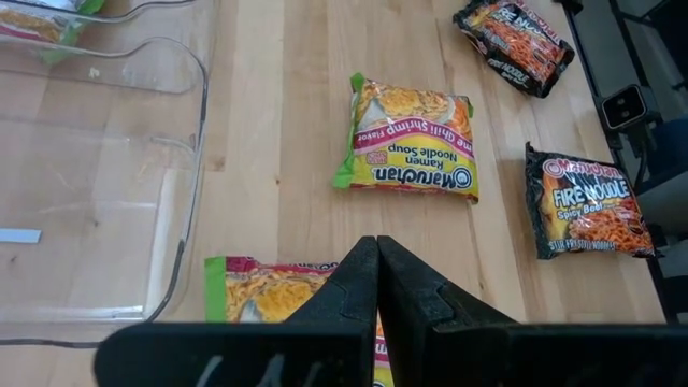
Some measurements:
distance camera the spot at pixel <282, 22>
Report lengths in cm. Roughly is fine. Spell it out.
Thirty-six centimetres
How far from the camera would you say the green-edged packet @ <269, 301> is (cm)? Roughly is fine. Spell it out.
Twenty-four centimetres
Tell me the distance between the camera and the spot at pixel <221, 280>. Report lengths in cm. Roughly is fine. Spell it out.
Twenty-five centimetres
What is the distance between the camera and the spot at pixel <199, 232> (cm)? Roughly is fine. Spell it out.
Twenty-seven centimetres
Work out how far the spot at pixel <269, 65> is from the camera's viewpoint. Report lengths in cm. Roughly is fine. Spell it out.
Thirty-four centimetres
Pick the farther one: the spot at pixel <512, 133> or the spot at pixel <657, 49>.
The spot at pixel <657, 49>
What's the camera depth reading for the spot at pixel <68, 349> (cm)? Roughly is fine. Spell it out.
Twenty-two centimetres
